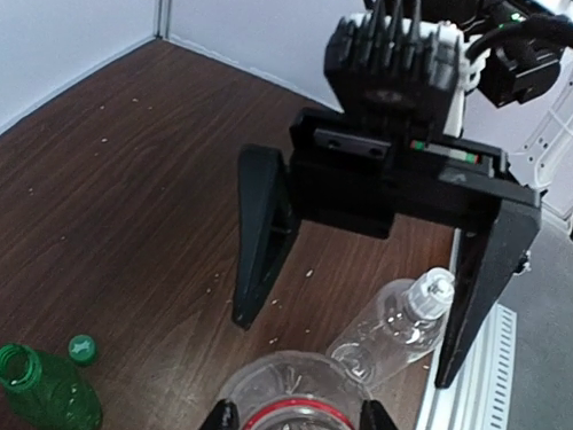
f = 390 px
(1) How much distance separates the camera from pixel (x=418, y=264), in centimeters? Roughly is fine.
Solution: About 52 centimeters from the camera.
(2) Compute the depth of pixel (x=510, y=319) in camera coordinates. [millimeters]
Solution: The camera is 488 millimeters from pixel (x=510, y=319).
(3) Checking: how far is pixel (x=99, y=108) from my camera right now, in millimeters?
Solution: 576 millimeters, roughly.
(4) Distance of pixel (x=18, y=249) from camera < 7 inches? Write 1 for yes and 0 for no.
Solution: 0
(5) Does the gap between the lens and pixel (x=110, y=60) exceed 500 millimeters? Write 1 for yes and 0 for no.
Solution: 1
